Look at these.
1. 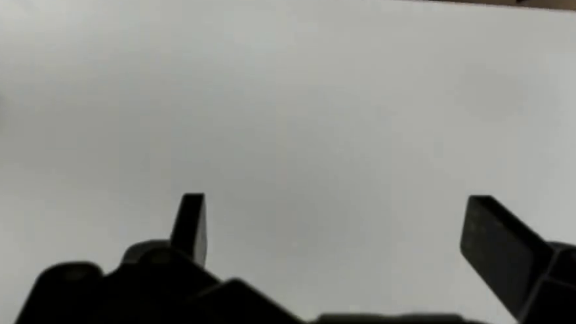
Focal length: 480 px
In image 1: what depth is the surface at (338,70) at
53.5 cm
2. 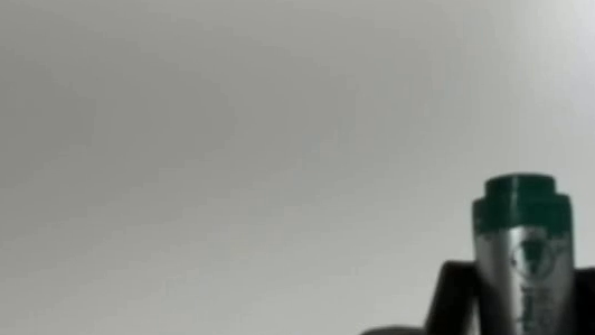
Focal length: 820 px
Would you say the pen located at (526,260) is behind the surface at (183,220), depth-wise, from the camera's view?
No
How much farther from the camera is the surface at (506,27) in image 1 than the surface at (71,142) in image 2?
22.8 cm
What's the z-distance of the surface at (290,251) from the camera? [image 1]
56.2 cm
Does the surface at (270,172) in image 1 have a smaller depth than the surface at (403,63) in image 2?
No
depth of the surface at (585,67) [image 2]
40.6 cm
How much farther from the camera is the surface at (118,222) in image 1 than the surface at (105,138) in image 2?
24.4 cm
